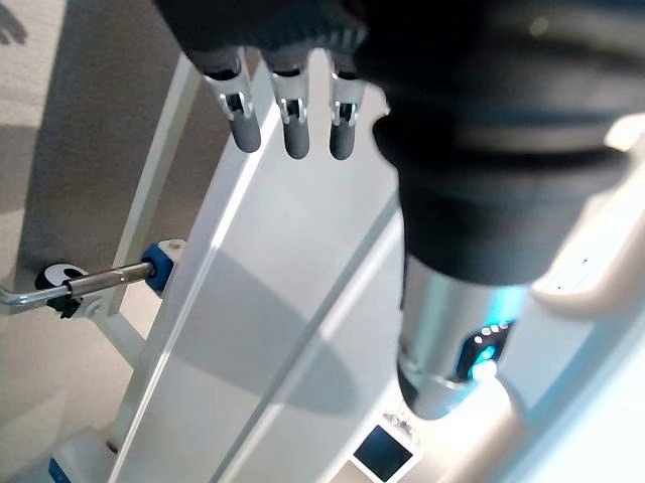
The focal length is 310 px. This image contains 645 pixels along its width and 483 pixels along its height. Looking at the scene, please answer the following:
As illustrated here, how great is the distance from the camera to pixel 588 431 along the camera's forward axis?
6.97 inches

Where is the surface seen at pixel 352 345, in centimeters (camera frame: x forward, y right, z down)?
(23.3, 1.7, 6.5)

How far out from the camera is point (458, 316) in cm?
7.8

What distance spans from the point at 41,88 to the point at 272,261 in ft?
1.87

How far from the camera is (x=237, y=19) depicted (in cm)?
7.0

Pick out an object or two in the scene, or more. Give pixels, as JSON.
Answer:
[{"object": "blue collar", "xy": [152, 267]}]

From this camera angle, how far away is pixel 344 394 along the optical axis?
0.784ft

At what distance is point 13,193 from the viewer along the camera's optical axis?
563 mm

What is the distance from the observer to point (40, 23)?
0.46 meters

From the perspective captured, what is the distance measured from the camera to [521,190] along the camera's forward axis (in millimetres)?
55

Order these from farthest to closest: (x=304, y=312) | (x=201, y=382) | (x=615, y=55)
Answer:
(x=201, y=382) > (x=304, y=312) > (x=615, y=55)

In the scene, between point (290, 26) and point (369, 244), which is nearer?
point (290, 26)

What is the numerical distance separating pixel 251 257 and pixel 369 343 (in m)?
0.12

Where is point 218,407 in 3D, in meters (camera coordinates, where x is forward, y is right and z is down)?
(0.299, -0.106, 0.141)

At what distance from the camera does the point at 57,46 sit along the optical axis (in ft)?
1.64

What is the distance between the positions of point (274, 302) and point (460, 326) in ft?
0.65

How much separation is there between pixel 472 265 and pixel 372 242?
154mm

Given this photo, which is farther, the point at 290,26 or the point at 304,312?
the point at 304,312
